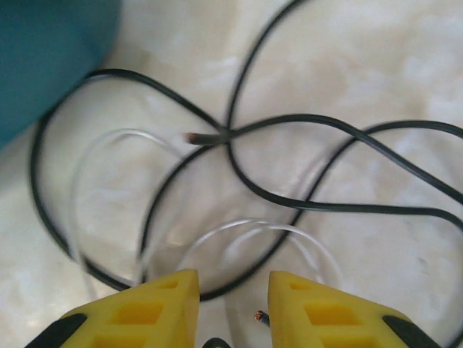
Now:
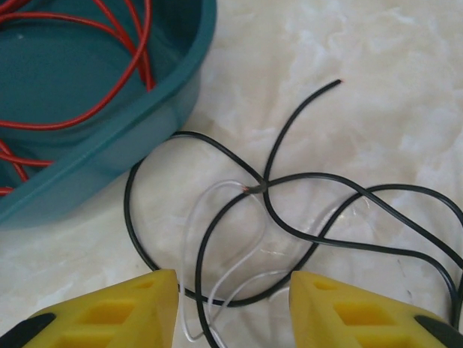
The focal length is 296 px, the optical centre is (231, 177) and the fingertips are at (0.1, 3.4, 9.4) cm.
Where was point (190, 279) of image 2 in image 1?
[135, 271]
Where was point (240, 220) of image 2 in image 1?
[197, 186]
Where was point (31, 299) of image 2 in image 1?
out of view
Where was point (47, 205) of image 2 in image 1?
out of view
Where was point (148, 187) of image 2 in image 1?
[65, 152]
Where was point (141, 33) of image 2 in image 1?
out of view
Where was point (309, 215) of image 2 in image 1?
[289, 172]
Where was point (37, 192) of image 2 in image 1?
out of view
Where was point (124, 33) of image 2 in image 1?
out of view
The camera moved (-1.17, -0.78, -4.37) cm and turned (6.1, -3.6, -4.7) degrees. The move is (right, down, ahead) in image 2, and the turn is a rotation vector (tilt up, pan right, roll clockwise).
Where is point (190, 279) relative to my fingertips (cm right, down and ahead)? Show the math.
Same point in image 1: (135, 271)
Lens distortion: small
With the camera's turn undone = (135, 271) rotated by (-6.1, 3.6, 4.7) degrees = (143, 297)
Parallax in x = 143 - 190 = -47 px
Pixels from centre = 143 - 231 = -88 px
Depth = (focal length × move right - pixels from centre × move ahead) / parallax = (296 × (-1.17) - (-88) × (-4.37)) / (-47) = (-346.32 - 384.56) / (-47) = -730.88 / (-47) = 15.6 cm
Right of the camera = (x - centre x) × depth / focal length = (190 - 231) × 15.6 / 296 = -2.2 cm
Down from the camera = (y - centre y) × depth / focal length = (279 - 177) × 15.6 / 296 = 5.4 cm
Offset = (right, down, depth) - fingertips = (-2.2, 5.4, 15.6) - (0.1, 3.4, 9.4) = (-2.3, 2.0, 6.2) cm
Is that point where the fingertips would close? no
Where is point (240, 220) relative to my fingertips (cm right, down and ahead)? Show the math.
Same point in image 1: (197, 186)
Lens distortion: small
With the camera's turn undone = (197, 186) rotated by (-6.1, 3.6, 4.7) degrees = (214, 216)
Parallax in x = 214 - 240 = -26 px
Pixels from centre = 214 - 231 = -17 px
Depth = (focal length × move right - pixels from centre × move ahead) / parallax = (296 × (-1.17) - (-17) × (-4.37)) / (-26) = (-346.32 - 74.29) / (-26) = -420.61 / (-26) = 16.2 cm
Right of the camera = (x - centre x) × depth / focal length = (240 - 231) × 16.2 / 296 = 0.5 cm
Down from the camera = (y - centre y) × depth / focal length = (220 - 177) × 16.2 / 296 = 2.4 cm
Offset = (right, down, depth) - fingertips = (0.5, 2.4, 16.2) - (0.1, 3.4, 9.4) = (0.4, -1.0, 6.8) cm
Is that point where the fingertips would close? no
